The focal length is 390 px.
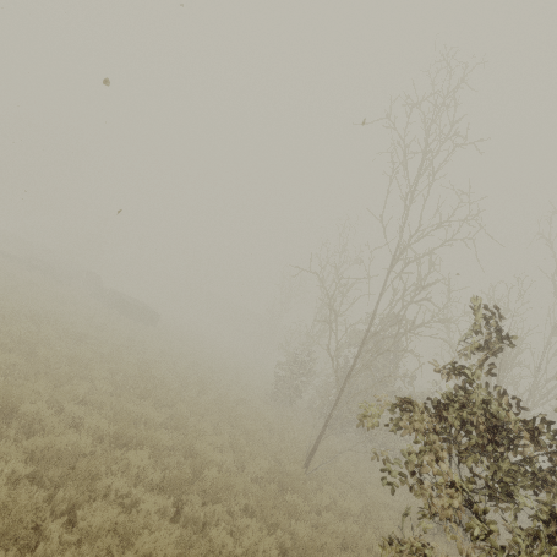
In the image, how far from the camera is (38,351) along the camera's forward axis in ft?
36.9

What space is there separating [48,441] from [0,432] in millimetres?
1149

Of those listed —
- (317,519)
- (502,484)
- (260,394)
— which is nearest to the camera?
(502,484)

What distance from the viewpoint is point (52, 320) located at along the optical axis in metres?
16.7

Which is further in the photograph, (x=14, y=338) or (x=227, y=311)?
(x=227, y=311)

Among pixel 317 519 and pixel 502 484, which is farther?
pixel 317 519

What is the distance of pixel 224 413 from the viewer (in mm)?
14305

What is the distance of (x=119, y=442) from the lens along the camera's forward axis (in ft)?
27.5

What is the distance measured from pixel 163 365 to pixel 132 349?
161cm

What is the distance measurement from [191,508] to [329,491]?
5.01m

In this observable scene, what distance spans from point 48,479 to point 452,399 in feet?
20.4

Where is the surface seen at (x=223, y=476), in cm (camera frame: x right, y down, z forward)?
(-109, 407, 800)

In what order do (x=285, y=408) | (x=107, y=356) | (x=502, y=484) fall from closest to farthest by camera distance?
(x=502, y=484) < (x=107, y=356) < (x=285, y=408)

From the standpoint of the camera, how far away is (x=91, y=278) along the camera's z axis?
34946mm

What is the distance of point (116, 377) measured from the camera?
1329 cm

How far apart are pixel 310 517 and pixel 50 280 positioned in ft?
82.9

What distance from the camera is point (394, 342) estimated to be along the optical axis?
38.1 feet

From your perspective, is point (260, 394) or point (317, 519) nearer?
point (317, 519)

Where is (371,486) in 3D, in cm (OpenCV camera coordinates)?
(314, 699, 1270)

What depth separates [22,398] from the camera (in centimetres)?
849

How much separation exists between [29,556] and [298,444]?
11173 millimetres

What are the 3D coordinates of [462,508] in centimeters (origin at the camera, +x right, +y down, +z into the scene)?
(169, 212, 341)
